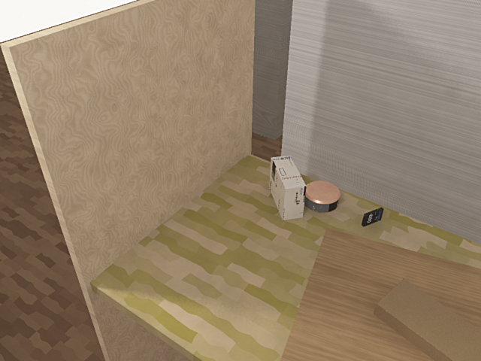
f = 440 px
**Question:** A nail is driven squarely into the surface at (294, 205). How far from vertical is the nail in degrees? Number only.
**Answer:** 90

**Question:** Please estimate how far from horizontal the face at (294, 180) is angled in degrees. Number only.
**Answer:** 0

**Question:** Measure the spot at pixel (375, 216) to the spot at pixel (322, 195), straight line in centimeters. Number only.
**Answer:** 12.6

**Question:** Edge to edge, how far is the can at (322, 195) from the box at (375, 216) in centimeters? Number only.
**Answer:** 7.0

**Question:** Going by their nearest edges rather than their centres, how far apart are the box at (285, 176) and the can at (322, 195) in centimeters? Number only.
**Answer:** 1.7

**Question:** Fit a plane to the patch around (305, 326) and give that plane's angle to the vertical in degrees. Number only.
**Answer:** 90

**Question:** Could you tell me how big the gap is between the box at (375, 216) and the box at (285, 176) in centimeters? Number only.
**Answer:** 13.2

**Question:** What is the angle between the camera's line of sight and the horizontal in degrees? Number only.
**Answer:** 37

